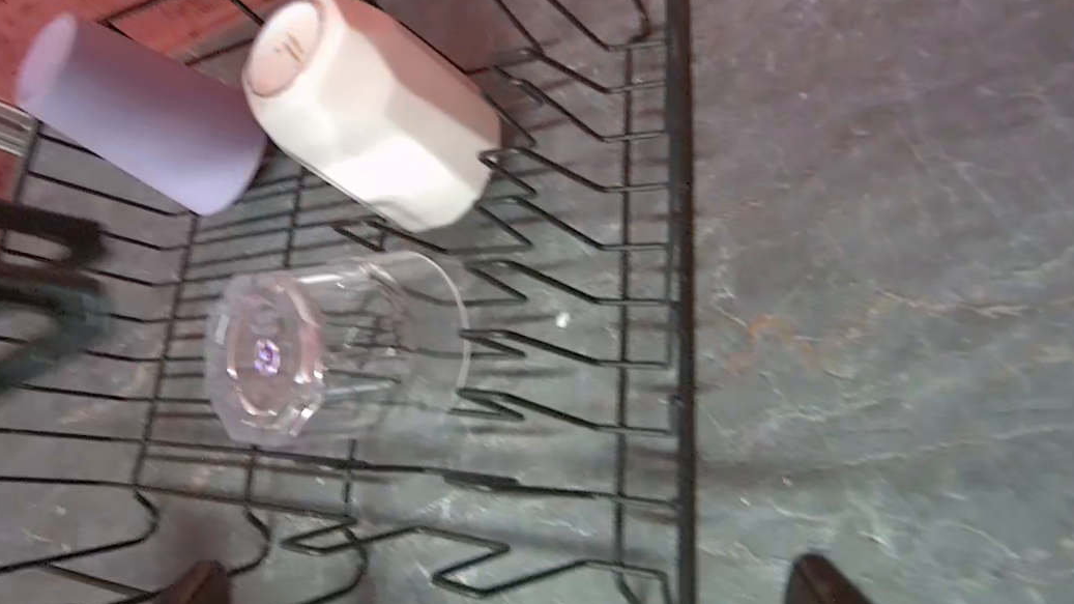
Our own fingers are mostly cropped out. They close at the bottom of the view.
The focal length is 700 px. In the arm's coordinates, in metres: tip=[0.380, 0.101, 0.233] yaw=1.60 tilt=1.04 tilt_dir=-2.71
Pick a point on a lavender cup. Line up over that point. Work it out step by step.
Lavender cup: at (139, 114)
Going straight down, the gripper lands at: (810, 573)
Error right in the image ≈ -0.312 m
Error up in the image ≈ 0.232 m
Image right, in the arm's axes = (cos(yaw), sin(yaw)) = (cos(1.60), sin(1.60)) = (-0.029, 1.000)
Image up, in the arm's axes = (-sin(yaw), cos(yaw)) = (-1.000, -0.029)
Move = error right × image right + error up × image up = -0.312 × (-0.029, 1.000) + 0.232 × (-1.000, -0.029) = (-0.223, -0.319) m
Target = tip + move = (0.380, 0.101) + (-0.223, -0.319) = (0.157, -0.218) m
Distance to move = √((-0.223)² + (-0.319)²) = 0.389 m
Lined up already (within 0.02 m)? 0.389 ≥ 0.02, so no
